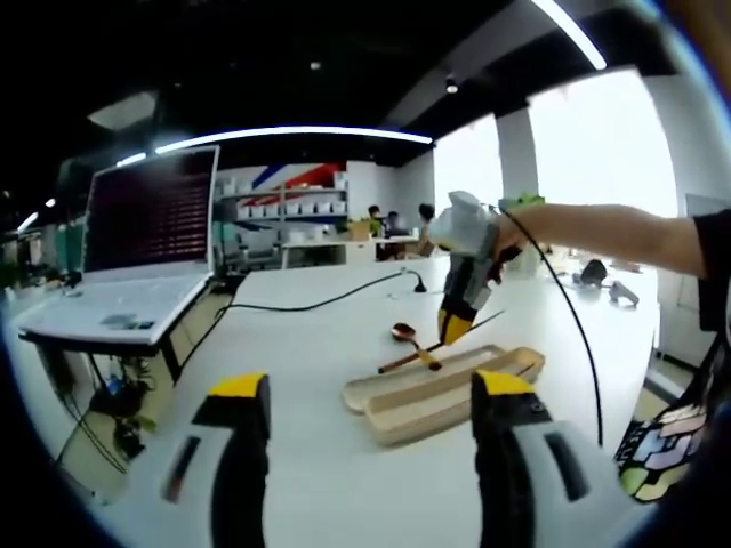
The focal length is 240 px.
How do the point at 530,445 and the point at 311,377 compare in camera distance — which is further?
the point at 311,377

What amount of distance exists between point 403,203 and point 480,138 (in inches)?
104.68

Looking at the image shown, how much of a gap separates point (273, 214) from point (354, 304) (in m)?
4.707

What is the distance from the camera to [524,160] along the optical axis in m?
2.325

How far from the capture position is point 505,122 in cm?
241.9

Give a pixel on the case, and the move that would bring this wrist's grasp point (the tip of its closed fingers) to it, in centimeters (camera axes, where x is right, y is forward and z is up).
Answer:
(440, 394), offset (7.9, 10.9, -8.7)

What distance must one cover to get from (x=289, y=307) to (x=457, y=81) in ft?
10.209

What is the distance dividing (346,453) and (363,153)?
19.054 ft

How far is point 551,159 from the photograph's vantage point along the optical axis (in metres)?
1.996

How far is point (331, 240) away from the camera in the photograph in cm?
308.6

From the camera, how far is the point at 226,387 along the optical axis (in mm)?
82

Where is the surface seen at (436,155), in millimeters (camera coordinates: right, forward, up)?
(1265, 4164, 2256)

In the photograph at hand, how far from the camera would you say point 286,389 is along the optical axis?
24.5cm

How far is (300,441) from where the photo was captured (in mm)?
168

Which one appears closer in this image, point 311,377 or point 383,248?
point 311,377

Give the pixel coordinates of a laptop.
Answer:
[131,256]

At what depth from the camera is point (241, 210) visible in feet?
14.473

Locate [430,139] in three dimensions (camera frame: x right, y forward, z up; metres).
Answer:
(1.086, 3.907, 2.466)

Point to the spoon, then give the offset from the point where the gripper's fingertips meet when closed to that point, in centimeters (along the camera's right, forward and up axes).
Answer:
[404, 333], offset (5.7, 25.9, -5.3)

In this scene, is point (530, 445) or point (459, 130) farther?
point (459, 130)
